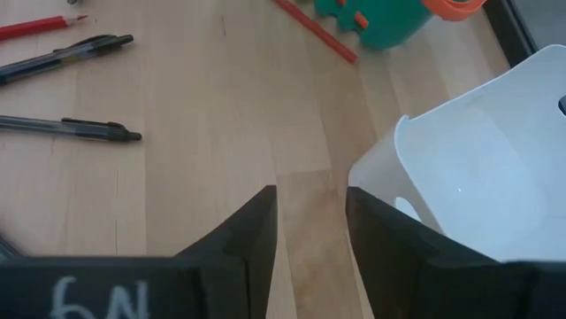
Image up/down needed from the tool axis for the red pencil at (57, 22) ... up
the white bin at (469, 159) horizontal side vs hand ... right
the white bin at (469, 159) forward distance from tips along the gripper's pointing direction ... 6.0 inches
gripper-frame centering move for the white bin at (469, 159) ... right by 6.4 inches, down by 1.5 inches
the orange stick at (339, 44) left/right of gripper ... right
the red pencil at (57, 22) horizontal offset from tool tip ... left by 7.2 inches
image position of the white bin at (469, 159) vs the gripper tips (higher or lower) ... higher
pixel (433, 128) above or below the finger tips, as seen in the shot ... above
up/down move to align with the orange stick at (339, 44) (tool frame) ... up by 2.4 inches
